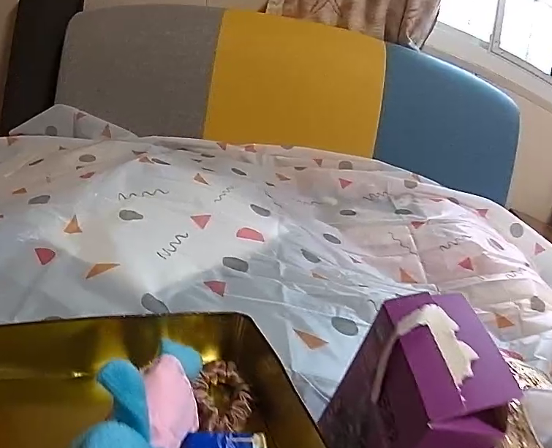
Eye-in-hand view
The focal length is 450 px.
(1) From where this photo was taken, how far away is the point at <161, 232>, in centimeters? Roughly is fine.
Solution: Close to 52 cm.
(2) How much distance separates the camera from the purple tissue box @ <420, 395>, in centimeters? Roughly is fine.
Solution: 21 cm or so.
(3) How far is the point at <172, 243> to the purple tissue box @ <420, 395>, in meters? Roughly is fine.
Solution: I'd say 0.36 m.
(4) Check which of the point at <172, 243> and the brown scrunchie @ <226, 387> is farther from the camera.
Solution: The point at <172, 243> is further away.
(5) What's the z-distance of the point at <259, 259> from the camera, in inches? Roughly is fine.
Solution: I'd estimate 21 in.
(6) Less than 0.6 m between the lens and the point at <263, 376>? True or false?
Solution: true
